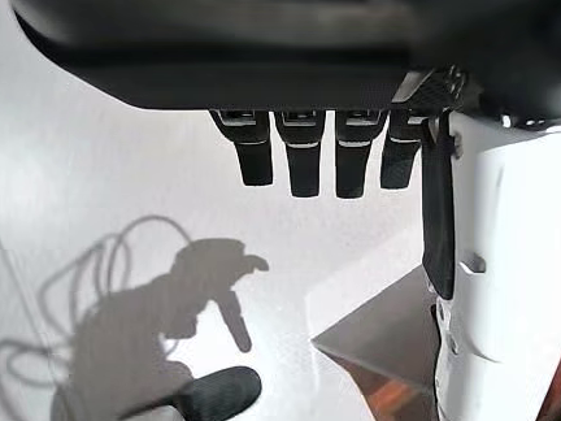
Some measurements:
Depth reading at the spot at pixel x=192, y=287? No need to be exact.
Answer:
59 cm
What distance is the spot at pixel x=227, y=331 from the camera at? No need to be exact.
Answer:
58 cm
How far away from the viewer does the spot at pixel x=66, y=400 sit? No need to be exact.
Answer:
53 cm
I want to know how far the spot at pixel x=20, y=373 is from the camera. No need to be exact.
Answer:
52 cm
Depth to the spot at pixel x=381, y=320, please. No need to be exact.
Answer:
53 cm
